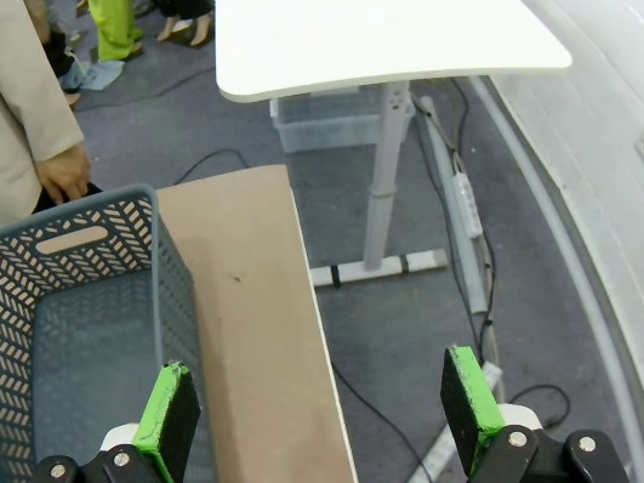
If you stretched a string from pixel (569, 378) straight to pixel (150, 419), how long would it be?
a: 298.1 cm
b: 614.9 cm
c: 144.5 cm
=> c
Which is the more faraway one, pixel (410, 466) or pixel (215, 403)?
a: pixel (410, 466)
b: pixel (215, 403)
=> a
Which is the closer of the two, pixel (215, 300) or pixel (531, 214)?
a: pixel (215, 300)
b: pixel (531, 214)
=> a
